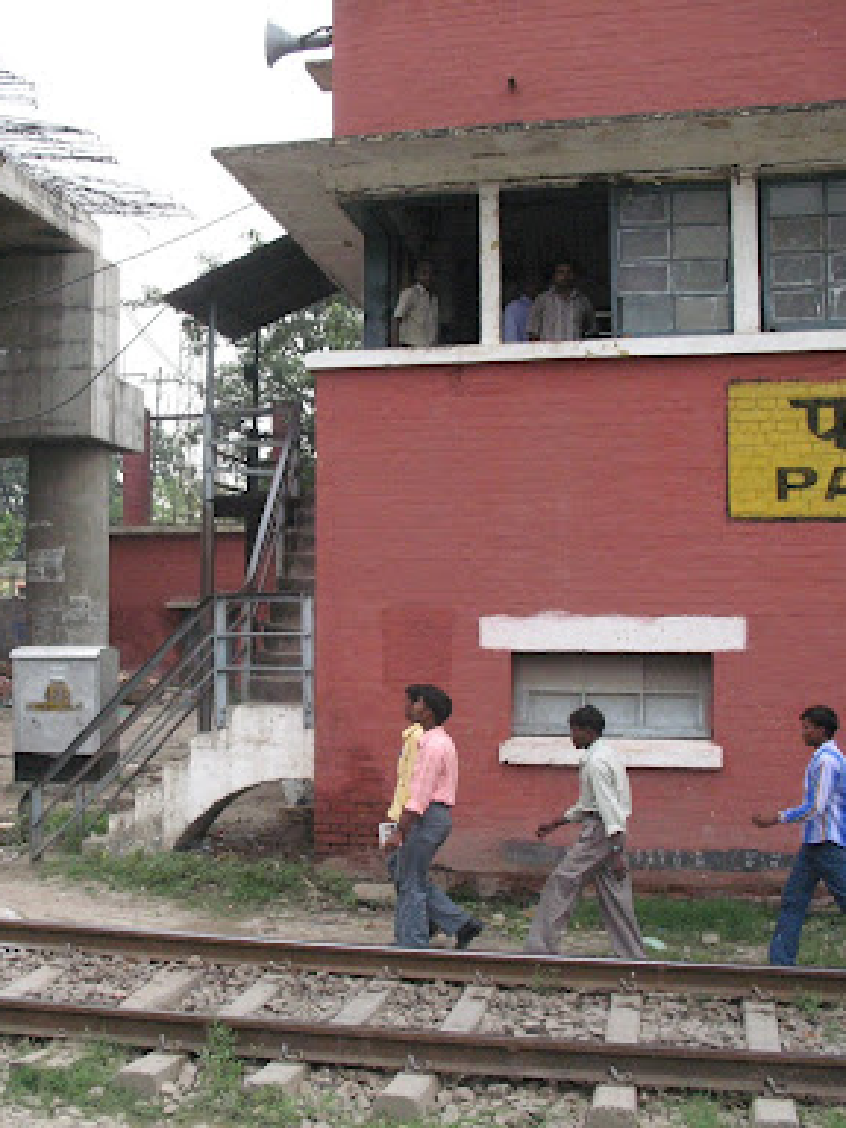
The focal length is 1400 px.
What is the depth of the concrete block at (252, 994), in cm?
763.3
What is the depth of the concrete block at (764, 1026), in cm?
710.2
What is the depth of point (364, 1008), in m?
7.414
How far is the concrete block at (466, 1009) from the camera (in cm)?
739.1
